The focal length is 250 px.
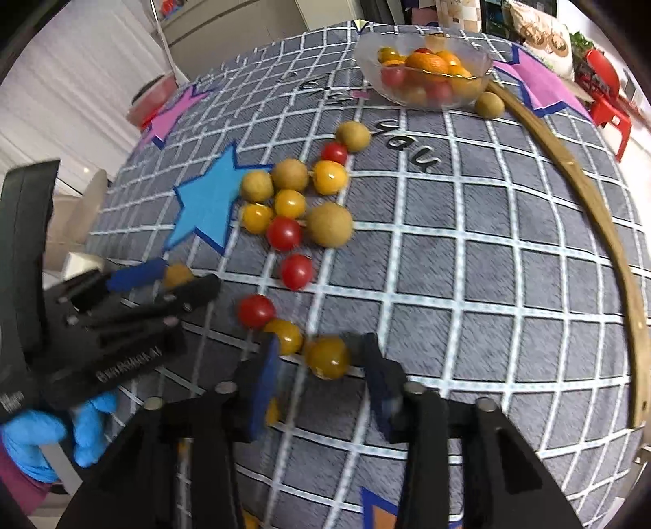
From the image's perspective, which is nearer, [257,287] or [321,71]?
[257,287]

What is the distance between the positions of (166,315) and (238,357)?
0.06m

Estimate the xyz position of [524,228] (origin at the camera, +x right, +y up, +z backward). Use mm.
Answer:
(132, 32, -119)

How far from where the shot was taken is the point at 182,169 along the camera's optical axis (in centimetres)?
24.7

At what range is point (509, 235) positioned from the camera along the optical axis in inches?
4.81

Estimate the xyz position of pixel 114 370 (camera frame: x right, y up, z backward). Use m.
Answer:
(-0.093, -0.042, -0.079)

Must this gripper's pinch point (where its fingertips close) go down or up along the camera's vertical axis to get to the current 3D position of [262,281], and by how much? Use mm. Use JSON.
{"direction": "up", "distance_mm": 34}

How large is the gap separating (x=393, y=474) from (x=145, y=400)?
207 mm

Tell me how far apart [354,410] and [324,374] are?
0.095 ft

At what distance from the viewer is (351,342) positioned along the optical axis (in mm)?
134

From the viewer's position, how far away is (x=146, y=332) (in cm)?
9.4

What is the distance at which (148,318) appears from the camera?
0.10m

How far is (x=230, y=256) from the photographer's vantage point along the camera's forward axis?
178mm

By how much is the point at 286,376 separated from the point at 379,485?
0.09 metres

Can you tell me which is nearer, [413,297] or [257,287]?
[413,297]

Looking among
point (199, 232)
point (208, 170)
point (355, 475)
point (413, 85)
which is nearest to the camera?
point (355, 475)

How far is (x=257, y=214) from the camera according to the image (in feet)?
0.53

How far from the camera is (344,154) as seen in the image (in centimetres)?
16.2

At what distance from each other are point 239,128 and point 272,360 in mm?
255

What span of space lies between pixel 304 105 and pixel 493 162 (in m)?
0.19

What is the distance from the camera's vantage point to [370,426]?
4.56 inches

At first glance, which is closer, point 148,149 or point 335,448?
point 335,448

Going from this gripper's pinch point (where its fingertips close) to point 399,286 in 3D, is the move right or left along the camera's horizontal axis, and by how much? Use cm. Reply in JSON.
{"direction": "right", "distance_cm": 4.4}

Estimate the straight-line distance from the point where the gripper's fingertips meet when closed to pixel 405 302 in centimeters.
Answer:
5.1

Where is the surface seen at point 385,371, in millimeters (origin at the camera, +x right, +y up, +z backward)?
(23, -34, -83)

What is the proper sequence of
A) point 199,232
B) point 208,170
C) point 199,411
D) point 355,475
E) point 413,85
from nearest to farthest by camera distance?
point 199,411, point 355,475, point 413,85, point 199,232, point 208,170

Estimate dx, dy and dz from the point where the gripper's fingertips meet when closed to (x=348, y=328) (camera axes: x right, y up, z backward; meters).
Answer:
(0.015, 0.008, -0.007)
